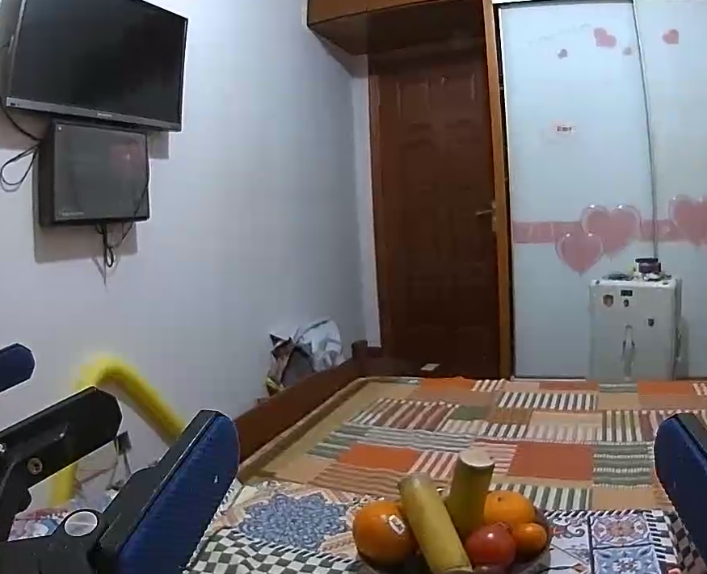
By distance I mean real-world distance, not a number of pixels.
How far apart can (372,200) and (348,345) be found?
3.069 feet

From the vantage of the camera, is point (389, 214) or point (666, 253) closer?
point (666, 253)

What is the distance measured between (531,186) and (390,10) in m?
1.22

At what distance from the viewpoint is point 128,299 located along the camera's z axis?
5.092 ft

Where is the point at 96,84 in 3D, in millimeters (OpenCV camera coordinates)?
(-806, -595, 1287)

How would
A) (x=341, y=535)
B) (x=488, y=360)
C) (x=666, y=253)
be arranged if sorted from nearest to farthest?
1. (x=341, y=535)
2. (x=666, y=253)
3. (x=488, y=360)

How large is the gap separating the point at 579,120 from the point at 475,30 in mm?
971

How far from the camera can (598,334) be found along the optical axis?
1.82 m

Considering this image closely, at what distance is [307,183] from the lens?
104.20 inches

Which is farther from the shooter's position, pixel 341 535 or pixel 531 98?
pixel 531 98

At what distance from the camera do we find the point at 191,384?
181.3cm

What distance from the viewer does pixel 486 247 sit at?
2892 mm

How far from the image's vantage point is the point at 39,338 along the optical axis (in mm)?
1227

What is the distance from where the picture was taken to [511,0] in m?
2.09

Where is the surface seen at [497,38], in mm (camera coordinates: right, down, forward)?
(663, -1225, 2159)

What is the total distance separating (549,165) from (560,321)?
0.75m

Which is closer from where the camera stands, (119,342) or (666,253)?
(119,342)

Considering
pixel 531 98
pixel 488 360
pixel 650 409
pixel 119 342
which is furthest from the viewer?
pixel 488 360

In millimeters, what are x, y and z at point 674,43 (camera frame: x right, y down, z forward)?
(1453, -1163, 1784)

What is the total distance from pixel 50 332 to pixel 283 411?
73.1 centimetres

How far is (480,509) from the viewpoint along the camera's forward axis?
426 millimetres

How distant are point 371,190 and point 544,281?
1374 millimetres

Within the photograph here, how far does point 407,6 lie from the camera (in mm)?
2325
